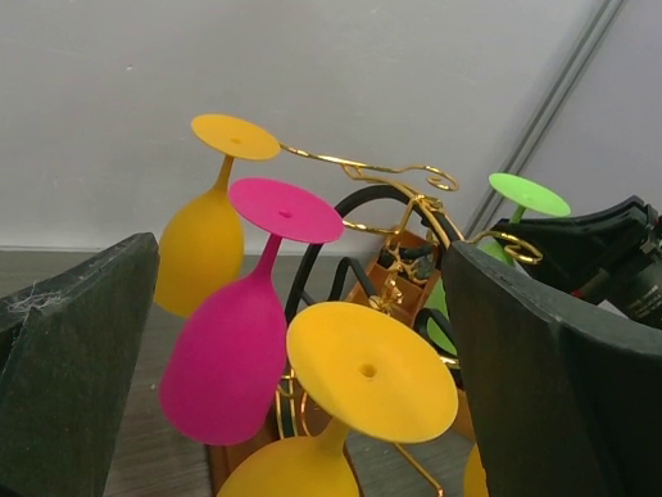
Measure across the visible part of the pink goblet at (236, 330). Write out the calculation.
Physical size ≈ 18.2 cm
Opposite edges: (192, 436), (296, 186)
Size in the image = √((296 - 192)² + (436 - 186)²) = 271 px
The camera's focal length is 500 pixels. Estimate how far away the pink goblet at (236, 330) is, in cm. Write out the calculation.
Distance from the camera = focal length × physical size / size in the image = 500 × 18.2 / 271 = 33.6 cm
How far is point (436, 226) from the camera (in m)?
0.324
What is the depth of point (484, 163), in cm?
92.1
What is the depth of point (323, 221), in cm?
31.4
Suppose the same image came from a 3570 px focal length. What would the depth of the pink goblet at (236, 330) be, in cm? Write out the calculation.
Distance from the camera = focal length × physical size / size in the image = 3570 × 18.2 / 271 = 239.8 cm
